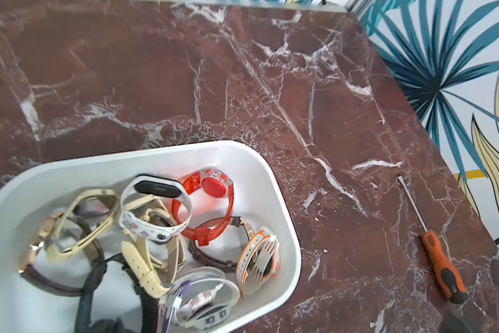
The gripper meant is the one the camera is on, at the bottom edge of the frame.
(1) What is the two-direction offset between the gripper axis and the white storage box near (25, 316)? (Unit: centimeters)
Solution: The alignment correction needed for the white storage box near (25, 316) in the gripper's frame is 20.3 centimeters to the left and 14.3 centimeters down.
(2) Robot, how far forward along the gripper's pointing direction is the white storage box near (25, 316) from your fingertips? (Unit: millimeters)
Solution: 112 millimeters in the pointing direction.
